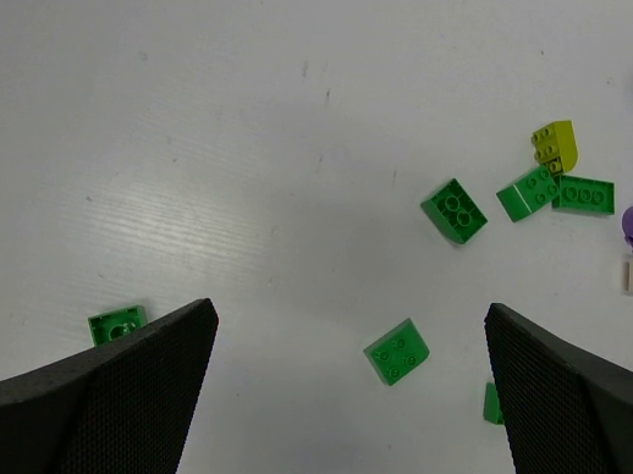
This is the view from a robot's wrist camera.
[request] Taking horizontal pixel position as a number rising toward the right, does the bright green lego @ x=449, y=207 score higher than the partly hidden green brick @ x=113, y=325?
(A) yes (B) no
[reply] A
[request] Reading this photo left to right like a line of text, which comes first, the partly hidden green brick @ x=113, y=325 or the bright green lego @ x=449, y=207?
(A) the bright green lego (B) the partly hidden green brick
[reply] B
